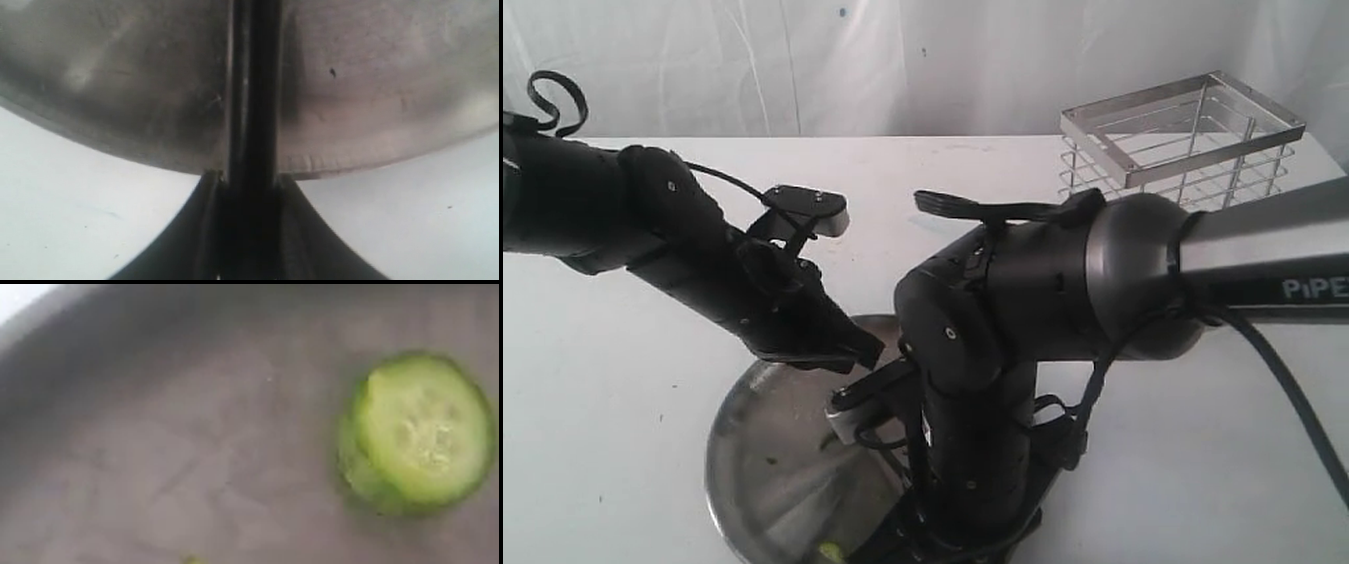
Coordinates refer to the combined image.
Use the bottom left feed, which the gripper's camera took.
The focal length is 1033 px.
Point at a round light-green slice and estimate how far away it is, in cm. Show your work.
Location: (418, 432)
Edges: (416, 354), (416, 514)
Apparent span = 514 − 354 = 160 px
Real span ≈ 2.7 cm
Depth = focal length × real span / apparent span = 1033 × 2.7 / 160 = 17.4 cm
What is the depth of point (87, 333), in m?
0.162
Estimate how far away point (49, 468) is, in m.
0.163
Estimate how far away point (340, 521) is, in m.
0.177
